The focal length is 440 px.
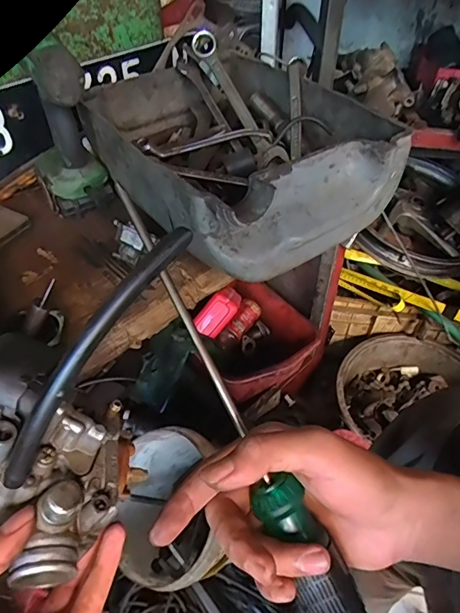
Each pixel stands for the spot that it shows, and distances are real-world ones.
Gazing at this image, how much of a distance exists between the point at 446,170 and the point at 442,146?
0.889ft

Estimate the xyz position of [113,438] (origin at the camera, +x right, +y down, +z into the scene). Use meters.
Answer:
(-0.063, 0.072, 0.240)

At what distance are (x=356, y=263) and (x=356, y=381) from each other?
28.6cm

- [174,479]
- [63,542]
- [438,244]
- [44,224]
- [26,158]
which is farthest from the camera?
[438,244]

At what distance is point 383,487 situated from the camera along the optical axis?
0.745 ft

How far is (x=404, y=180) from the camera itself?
114.9 cm

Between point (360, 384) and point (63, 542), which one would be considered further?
point (360, 384)

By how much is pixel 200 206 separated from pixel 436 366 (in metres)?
0.818

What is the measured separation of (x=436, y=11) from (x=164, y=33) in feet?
2.638

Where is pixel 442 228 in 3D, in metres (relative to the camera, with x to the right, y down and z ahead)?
(0.470, -0.173, 0.977)

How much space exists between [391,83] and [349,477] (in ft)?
2.811

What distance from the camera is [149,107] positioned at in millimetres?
683

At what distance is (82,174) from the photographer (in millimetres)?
579

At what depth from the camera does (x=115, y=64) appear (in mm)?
668

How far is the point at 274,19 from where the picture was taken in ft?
2.681

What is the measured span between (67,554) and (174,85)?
2.167 feet

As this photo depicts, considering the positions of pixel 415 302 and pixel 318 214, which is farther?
pixel 415 302

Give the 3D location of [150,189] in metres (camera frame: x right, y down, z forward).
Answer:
(-0.091, -0.135, 0.508)

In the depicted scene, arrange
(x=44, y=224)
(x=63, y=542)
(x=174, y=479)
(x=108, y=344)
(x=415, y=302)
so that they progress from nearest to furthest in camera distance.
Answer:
(x=63, y=542) < (x=108, y=344) < (x=44, y=224) < (x=174, y=479) < (x=415, y=302)

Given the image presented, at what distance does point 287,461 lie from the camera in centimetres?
21.7

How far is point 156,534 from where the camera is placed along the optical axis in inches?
8.62

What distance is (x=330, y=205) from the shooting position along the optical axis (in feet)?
1.639

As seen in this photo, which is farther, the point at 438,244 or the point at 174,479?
the point at 438,244
